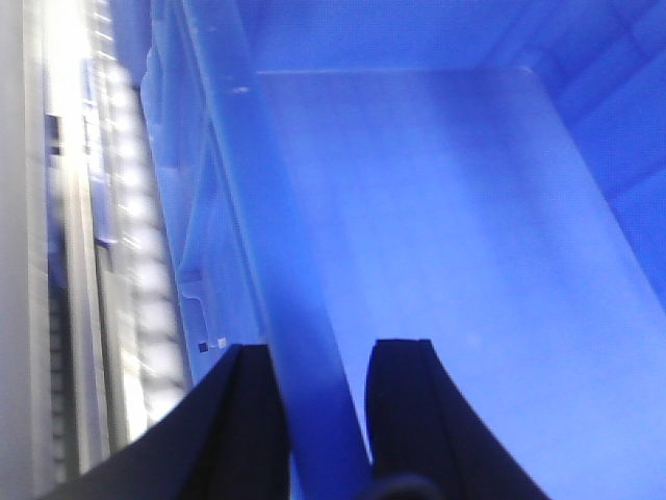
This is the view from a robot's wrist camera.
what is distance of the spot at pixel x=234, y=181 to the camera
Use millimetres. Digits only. 126
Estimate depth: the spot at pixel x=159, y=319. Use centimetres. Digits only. 36.2
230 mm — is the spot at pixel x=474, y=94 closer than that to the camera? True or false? False
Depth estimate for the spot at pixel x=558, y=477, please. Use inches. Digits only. 12.3
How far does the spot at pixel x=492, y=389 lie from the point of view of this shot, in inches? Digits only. 11.9
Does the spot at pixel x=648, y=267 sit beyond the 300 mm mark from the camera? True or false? True
